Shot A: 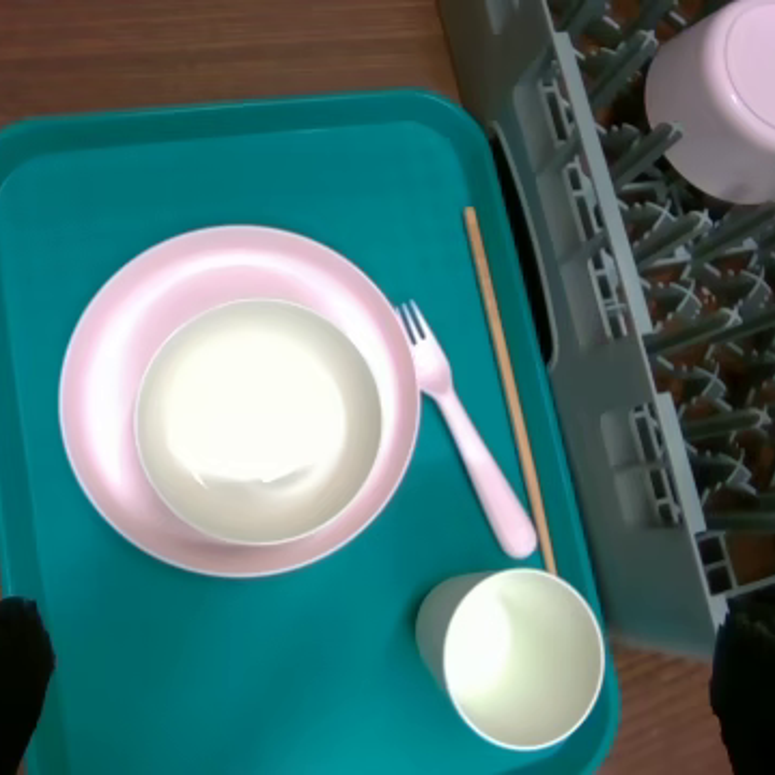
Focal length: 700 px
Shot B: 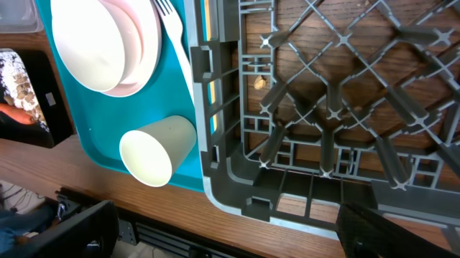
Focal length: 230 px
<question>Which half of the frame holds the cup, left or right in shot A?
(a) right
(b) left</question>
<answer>a</answer>
